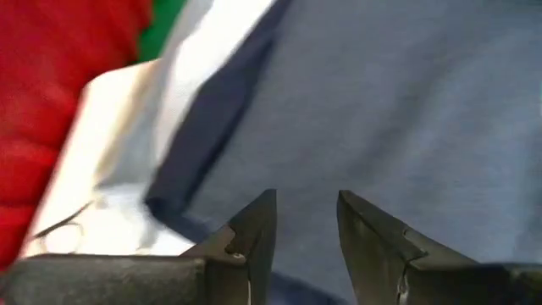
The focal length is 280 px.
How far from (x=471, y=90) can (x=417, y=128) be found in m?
0.04

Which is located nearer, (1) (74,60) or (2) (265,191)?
(2) (265,191)

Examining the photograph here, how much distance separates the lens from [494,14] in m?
0.17

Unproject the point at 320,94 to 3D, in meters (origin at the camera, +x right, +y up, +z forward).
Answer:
(0.025, 0.032, 0.142)

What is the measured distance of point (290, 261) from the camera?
12.7 centimetres

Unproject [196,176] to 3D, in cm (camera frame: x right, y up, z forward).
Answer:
(-3.6, -1.0, 12.9)

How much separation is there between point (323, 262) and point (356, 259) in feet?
0.16

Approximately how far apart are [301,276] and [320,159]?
0.06 meters

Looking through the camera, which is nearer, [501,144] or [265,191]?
[265,191]

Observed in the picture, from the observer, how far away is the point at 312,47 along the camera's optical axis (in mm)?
146

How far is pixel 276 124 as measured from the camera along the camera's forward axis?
13.9 cm

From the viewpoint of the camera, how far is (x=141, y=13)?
20.7cm

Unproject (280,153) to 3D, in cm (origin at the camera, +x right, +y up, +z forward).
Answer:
(0.4, 0.1, 13.7)

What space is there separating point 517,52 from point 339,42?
111 mm

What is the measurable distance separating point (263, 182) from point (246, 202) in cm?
1.3

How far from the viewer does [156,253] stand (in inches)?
5.45

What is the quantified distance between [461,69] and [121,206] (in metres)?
0.20

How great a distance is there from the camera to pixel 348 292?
12.7 centimetres

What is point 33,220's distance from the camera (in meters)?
0.14

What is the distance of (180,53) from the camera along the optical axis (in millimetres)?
152

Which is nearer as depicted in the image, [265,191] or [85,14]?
[265,191]
